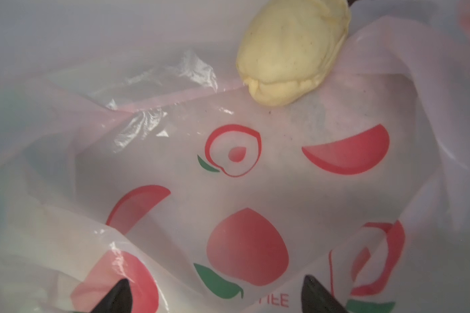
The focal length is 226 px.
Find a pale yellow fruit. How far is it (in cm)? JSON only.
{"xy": [293, 47], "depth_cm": 15.1}
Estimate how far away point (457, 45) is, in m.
0.172
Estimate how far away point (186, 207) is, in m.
0.202
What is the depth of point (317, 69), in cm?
16.0
